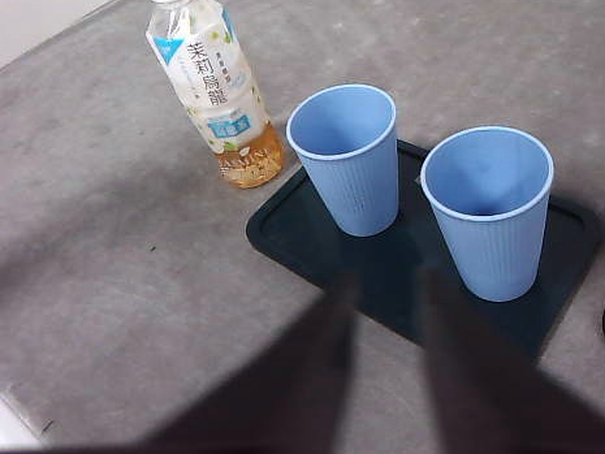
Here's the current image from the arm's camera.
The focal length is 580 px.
Measured along its longest side, the blue cup @ 485,180 is about 115 mm.
The actual distance between the tray @ 292,229 and the blue cup @ 485,180 is close to 179 mm.
The physical width of the blue cup @ 485,180 comes out to 69 mm.
The distance from the camera to the blue cup @ 485,180 is 417 mm.
The scene depth at the tray is 500 mm.
